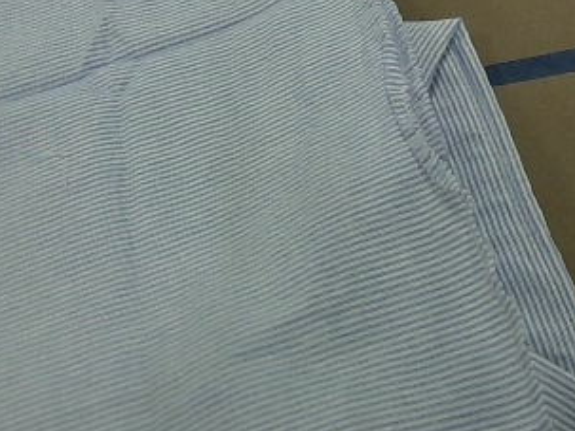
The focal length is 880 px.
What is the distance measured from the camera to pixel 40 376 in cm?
35.4

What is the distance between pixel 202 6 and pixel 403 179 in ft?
0.451

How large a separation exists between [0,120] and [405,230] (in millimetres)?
201

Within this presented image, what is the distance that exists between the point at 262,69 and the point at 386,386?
143 millimetres

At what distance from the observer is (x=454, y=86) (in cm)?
33.5

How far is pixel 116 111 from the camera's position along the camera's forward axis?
1.239 feet

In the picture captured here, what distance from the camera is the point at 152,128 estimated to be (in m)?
0.370

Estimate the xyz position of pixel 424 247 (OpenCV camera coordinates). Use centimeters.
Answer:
(4.7, 1.1, 30.4)

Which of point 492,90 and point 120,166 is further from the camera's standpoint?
point 120,166

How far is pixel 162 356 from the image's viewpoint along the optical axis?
33.4 cm

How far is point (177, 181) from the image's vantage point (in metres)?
0.356

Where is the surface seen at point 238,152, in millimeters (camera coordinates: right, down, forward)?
(-19, -25, 349)

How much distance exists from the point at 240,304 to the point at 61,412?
0.259 feet

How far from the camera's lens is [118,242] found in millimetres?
356

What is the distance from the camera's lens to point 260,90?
1.176ft

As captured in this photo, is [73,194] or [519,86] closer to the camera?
[519,86]

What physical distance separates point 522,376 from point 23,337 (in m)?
0.196

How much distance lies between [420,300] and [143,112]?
0.147 metres

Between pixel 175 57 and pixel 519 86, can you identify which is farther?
pixel 175 57

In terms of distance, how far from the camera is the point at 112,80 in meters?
0.386

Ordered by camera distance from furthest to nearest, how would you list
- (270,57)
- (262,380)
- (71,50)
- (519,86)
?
(71,50) → (270,57) → (519,86) → (262,380)

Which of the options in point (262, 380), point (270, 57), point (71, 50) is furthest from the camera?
point (71, 50)

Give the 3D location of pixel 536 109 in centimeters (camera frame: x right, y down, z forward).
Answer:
(9.5, -4.0, 32.8)
